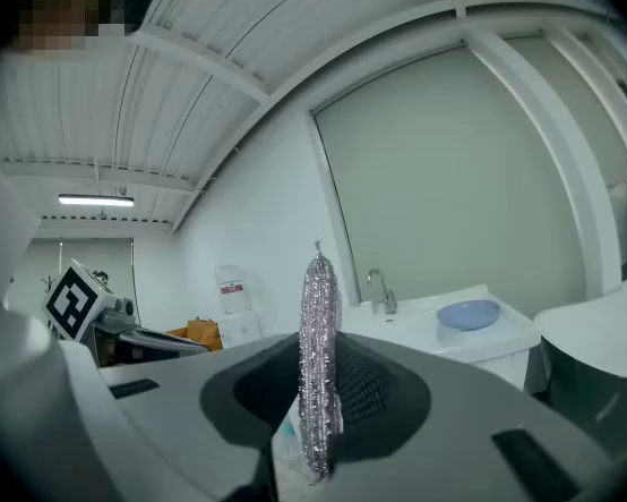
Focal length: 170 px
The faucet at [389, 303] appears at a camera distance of 32.4 inches.
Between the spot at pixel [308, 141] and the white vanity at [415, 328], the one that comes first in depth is the white vanity at [415, 328].
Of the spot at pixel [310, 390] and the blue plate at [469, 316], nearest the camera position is the spot at pixel [310, 390].
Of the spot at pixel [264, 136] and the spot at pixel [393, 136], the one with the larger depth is the spot at pixel [264, 136].
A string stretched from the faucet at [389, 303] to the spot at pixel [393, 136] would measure 43.0 inches.
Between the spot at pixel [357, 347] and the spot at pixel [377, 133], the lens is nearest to the spot at pixel [357, 347].
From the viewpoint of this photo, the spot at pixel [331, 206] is 45.3 inches away.
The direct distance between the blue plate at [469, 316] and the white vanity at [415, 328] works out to 10.2 inches.
